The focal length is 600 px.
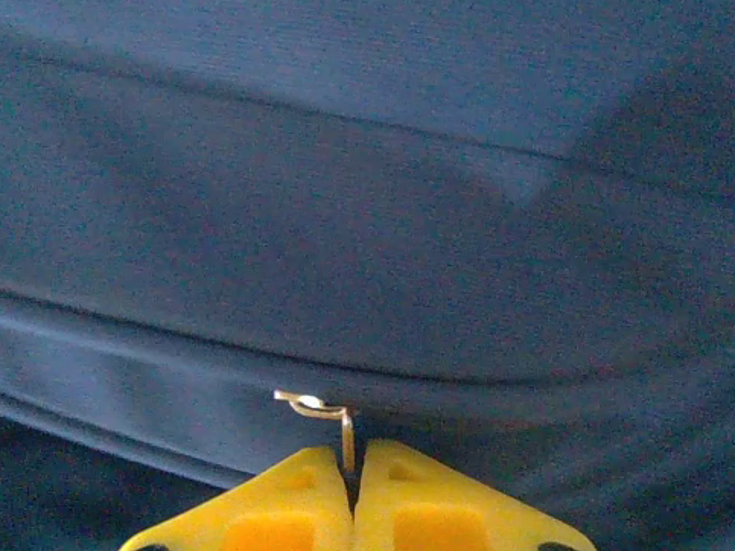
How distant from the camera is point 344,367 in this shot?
91 millimetres

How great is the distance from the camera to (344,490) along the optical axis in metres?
0.08

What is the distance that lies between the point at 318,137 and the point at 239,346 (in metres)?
0.03

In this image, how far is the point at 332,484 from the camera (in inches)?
3.10

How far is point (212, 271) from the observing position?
0.300 feet

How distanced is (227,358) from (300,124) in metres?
0.04

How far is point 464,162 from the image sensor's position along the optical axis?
0.275 ft

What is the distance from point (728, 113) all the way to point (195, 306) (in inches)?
3.11

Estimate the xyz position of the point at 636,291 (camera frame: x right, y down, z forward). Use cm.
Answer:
(3.7, 0.2, 8.4)

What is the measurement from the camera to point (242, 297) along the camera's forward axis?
3.58 inches

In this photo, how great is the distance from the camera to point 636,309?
0.08 meters

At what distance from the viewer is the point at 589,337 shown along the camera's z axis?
0.280 feet

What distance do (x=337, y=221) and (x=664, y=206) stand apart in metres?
0.04

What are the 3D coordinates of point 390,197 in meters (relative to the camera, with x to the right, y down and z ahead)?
(0.003, -0.011, 0.086)

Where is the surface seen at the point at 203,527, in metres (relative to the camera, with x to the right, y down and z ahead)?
(-0.019, 0.029, 0.068)

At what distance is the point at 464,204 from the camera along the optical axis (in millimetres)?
84
